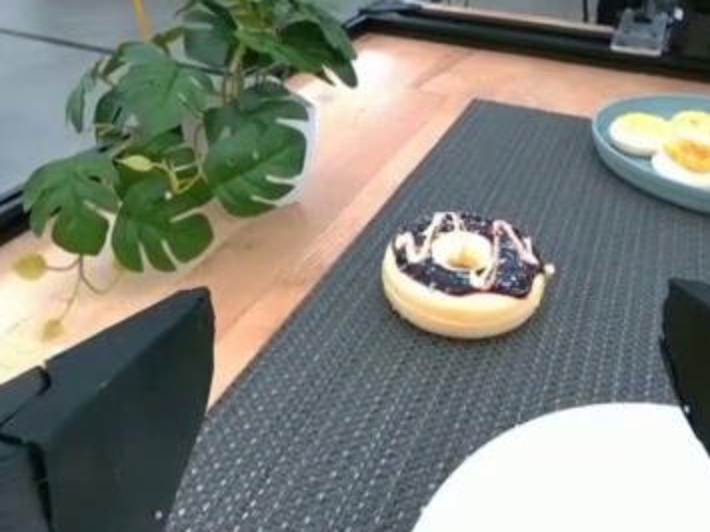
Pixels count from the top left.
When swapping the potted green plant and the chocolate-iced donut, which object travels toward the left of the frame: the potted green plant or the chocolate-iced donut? the chocolate-iced donut
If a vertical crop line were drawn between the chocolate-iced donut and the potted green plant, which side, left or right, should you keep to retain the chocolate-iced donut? right
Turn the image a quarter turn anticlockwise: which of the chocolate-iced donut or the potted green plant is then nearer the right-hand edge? the chocolate-iced donut
